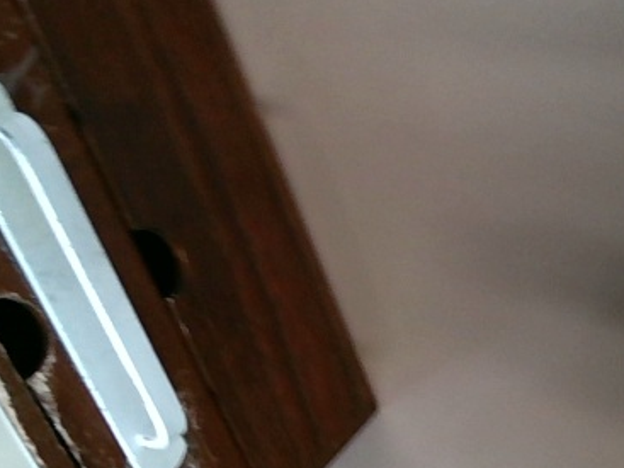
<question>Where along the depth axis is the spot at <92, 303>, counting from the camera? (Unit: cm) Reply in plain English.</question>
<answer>The camera is 30.0 cm from the spot at <92, 303>.</answer>
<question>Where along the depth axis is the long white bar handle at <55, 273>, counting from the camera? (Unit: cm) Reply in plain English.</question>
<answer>The camera is 30.5 cm from the long white bar handle at <55, 273>.</answer>
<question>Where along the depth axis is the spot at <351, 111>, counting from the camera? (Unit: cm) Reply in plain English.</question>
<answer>The camera is 38.3 cm from the spot at <351, 111>.</answer>
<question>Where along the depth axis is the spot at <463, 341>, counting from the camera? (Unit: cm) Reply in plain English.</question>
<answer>The camera is 40.6 cm from the spot at <463, 341>.</answer>
